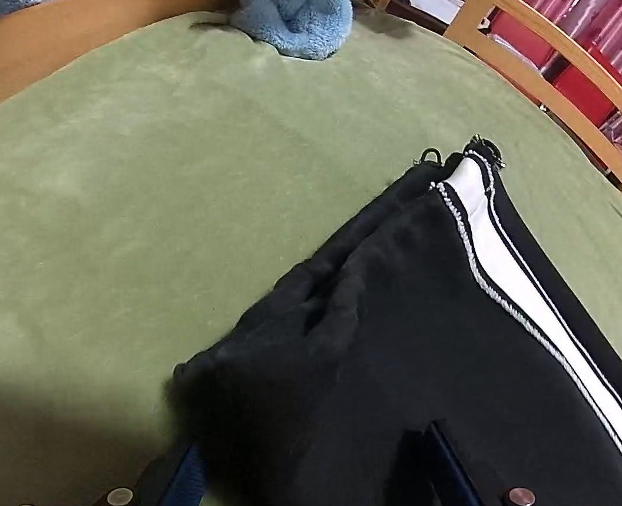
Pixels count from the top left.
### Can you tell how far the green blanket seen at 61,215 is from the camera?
Approx. 12.7cm

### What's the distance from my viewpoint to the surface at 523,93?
Approx. 76.7cm

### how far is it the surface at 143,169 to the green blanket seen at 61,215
Approx. 4.6cm

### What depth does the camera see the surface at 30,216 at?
Approx. 12.0cm

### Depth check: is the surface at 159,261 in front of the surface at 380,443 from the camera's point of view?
No

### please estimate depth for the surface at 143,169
Approx. 16.0cm

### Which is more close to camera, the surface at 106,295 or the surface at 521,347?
The surface at 106,295

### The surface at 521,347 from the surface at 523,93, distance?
Approx. 89.9cm

